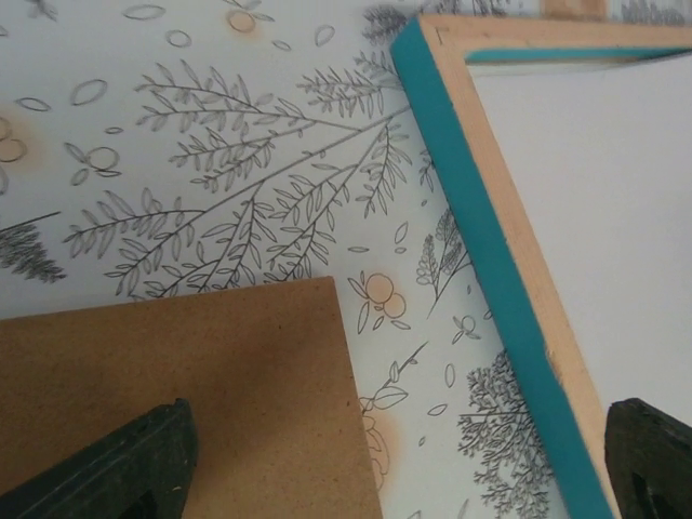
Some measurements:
Of the point at (135, 414) and the point at (590, 447), which is a longer way from the camera?
point at (590, 447)
How far away does the point at (569, 25) sit from the point where this was shot? [centimetres] Just the number.
20.4
Range to the point at (95, 387)? [centimetres] Just the number.
11.2
What's the depth to the point at (620, 61)? [centimetres] Just the number.
23.2
